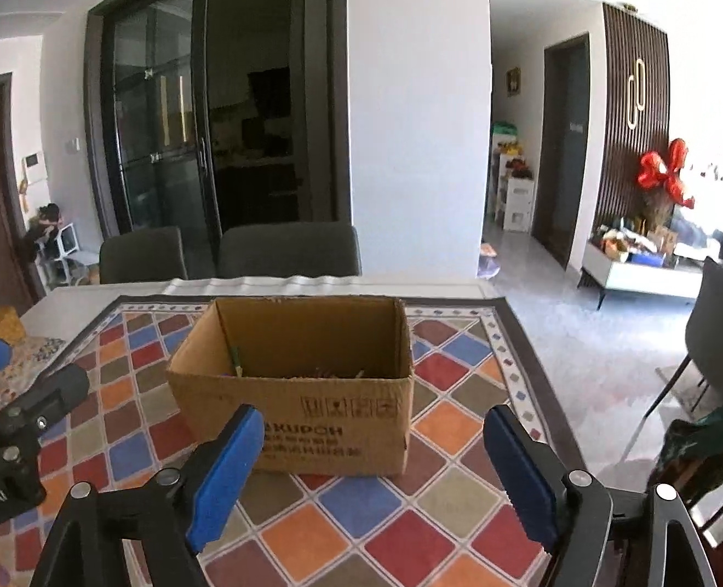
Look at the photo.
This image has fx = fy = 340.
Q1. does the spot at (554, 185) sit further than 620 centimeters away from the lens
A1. No

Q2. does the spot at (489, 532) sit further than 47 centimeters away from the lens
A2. No

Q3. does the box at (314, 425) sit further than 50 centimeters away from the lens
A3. No

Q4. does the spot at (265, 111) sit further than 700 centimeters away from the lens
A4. No

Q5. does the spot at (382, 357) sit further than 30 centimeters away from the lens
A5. Yes

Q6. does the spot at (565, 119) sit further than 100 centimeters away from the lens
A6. Yes

